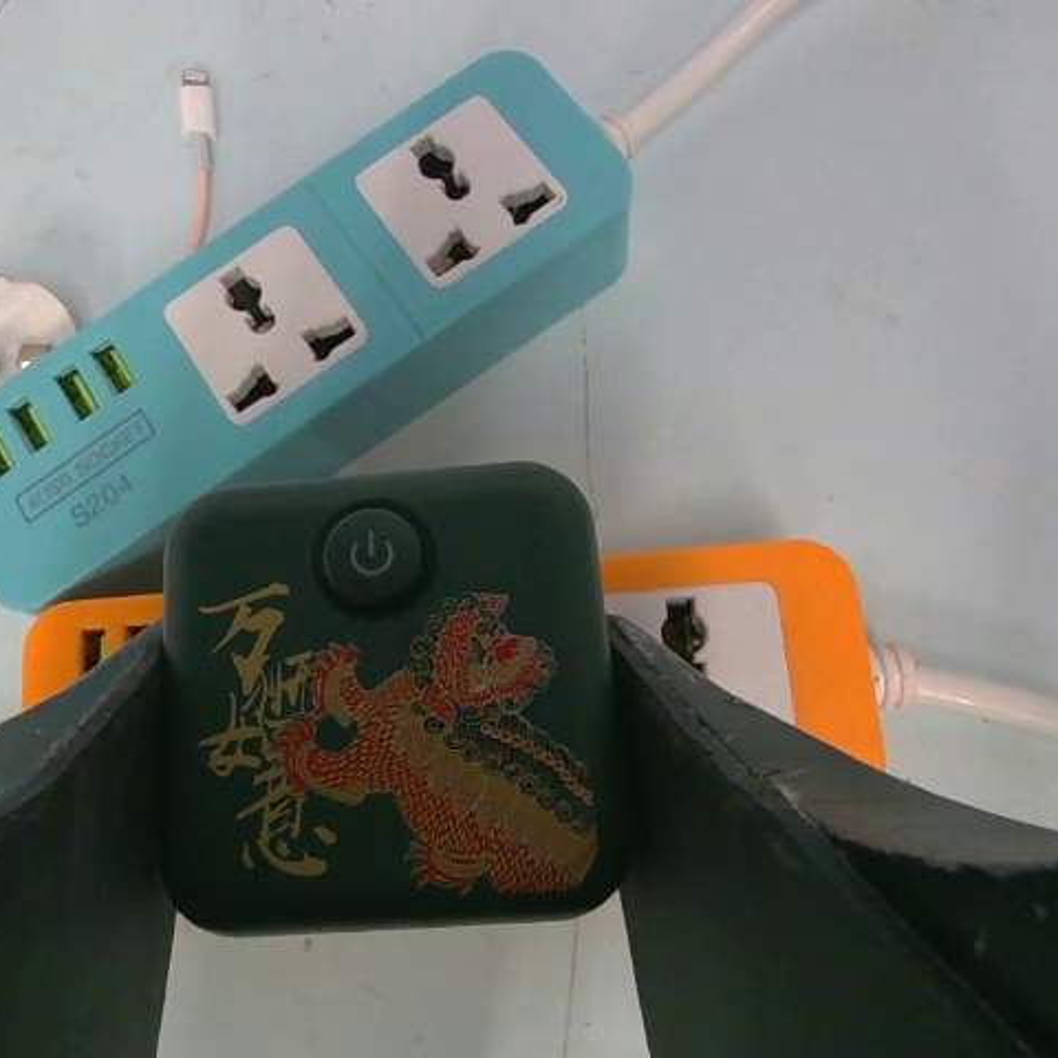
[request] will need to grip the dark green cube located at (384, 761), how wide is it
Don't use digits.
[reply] Five centimetres
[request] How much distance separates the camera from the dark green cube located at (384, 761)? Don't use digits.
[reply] Eleven centimetres
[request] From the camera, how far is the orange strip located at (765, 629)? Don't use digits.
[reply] Seventeen centimetres
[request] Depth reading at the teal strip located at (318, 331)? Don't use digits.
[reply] Nineteen centimetres
